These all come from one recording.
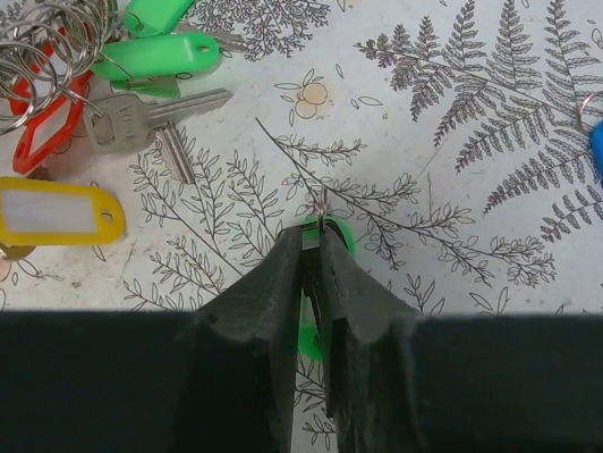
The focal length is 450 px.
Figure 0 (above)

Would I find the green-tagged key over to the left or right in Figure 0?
Left.
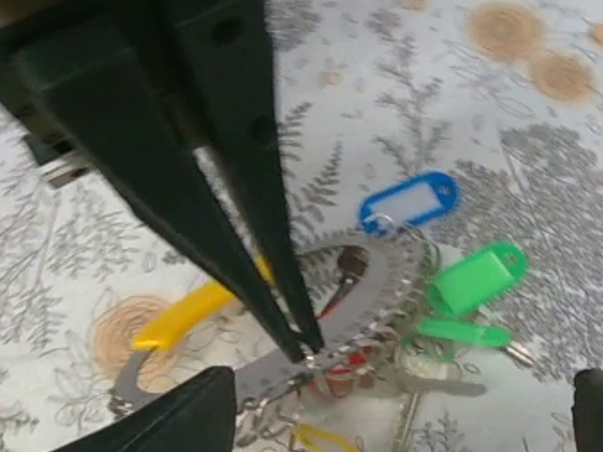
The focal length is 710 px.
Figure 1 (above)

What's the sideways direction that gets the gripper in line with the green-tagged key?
Right.
